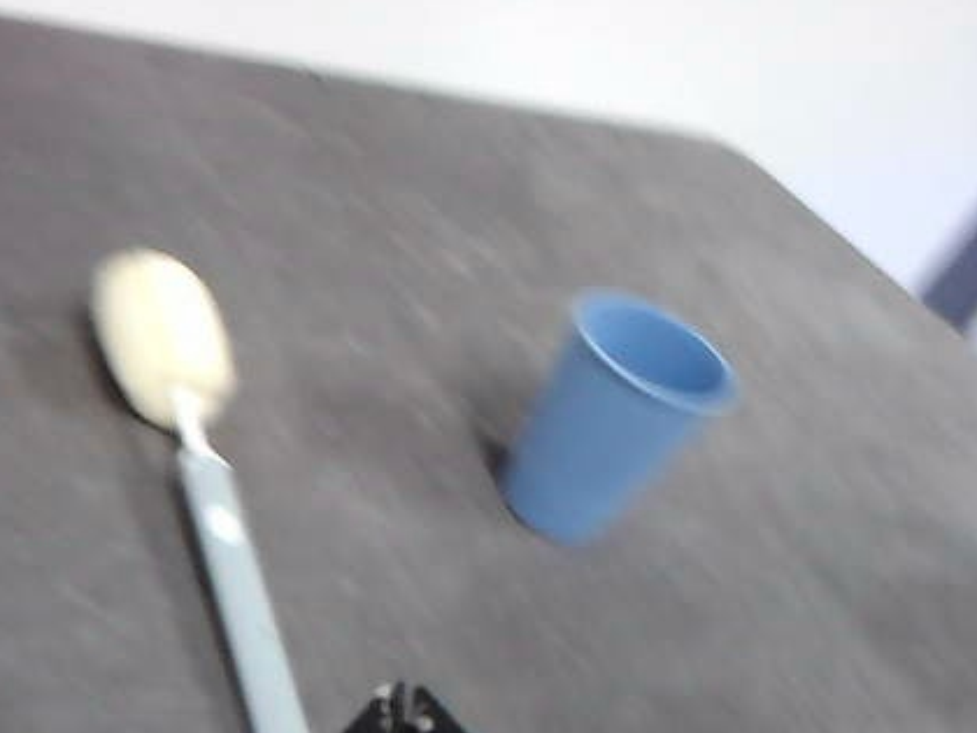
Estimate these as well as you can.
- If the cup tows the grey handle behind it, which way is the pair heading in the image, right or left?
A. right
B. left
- A. right
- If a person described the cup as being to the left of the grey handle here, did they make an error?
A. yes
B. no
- A. yes
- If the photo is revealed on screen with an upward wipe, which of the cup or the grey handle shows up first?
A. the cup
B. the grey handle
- B. the grey handle
